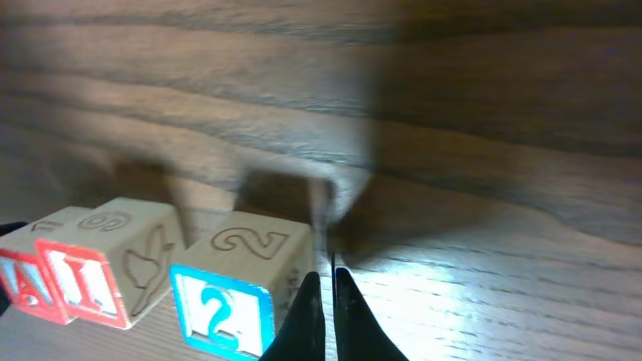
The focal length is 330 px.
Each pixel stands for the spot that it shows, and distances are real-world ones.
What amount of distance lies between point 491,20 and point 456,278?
0.067 metres

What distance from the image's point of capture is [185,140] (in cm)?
10.6

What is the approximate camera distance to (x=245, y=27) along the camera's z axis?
8.5 centimetres

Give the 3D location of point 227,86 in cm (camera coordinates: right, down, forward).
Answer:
(-2.6, -2.7, 9.3)

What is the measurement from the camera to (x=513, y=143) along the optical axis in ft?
0.246

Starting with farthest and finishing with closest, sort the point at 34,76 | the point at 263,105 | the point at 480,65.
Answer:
the point at 34,76, the point at 263,105, the point at 480,65

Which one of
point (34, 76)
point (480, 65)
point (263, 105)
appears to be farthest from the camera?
point (34, 76)

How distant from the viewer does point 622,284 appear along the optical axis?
79 millimetres

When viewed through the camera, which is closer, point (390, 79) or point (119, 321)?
point (390, 79)

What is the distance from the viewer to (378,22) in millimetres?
75

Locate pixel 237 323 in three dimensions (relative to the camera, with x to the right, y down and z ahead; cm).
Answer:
(-2.1, 3.7, 8.4)

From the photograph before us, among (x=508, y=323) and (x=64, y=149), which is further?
(x=64, y=149)

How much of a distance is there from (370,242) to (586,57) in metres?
0.066

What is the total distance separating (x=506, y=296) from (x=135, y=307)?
112 mm

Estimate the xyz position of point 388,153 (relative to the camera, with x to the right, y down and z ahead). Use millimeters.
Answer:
(19, -7, 86)

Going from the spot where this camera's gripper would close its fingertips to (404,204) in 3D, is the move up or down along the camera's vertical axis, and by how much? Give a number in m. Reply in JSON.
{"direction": "up", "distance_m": 0.028}

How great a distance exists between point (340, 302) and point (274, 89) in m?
0.057

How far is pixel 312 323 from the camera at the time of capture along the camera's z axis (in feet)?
0.214

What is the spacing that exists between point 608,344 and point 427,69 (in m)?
0.087

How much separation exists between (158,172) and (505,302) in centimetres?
11.7

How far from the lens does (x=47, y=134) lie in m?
0.127

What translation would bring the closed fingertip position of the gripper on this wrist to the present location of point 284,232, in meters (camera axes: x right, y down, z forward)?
(-0.010, -0.019, 0.003)

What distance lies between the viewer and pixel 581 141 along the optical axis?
0.231 ft

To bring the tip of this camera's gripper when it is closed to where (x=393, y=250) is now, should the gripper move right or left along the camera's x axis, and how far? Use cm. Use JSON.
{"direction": "right", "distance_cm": 2.3}

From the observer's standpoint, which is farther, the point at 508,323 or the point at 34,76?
the point at 34,76

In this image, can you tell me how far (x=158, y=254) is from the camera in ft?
0.366

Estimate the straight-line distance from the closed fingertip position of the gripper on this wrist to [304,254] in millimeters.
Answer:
13
